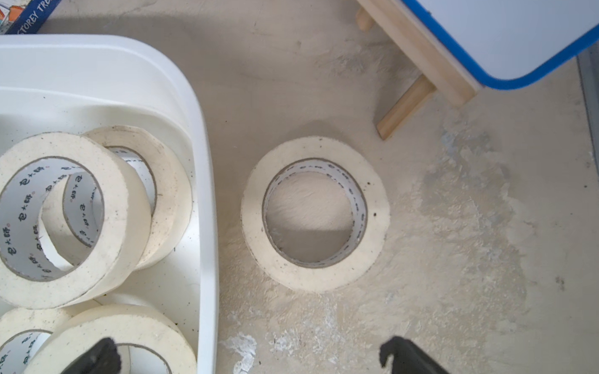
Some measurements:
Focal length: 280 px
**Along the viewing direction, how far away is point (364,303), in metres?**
0.253 metres.

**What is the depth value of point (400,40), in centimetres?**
20.4 centimetres.

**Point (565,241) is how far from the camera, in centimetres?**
27.7 centimetres.

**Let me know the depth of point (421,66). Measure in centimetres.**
20.2 centimetres.

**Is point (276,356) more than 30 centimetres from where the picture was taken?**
Nope.

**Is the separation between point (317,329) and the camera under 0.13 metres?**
Nope.

